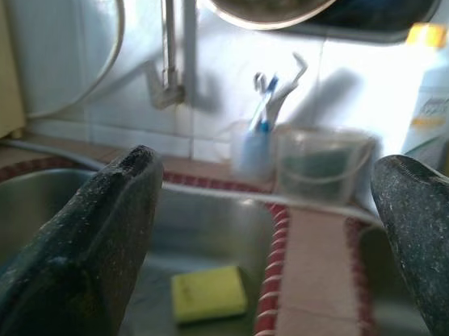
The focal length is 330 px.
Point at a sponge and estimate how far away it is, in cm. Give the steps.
Position in the image: (208, 294)
Edges: (173, 300), (244, 289)
Size in pixels = √((244 − 173)² + (300 − 289)²) = 72 px
True size ≈ 9.7 cm
Depth = focal length × true size / size in pixels = 330 × 9.7 / 72 = 44.5 cm
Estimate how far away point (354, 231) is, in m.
0.384
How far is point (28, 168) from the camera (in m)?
0.489
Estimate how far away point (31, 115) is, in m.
0.582
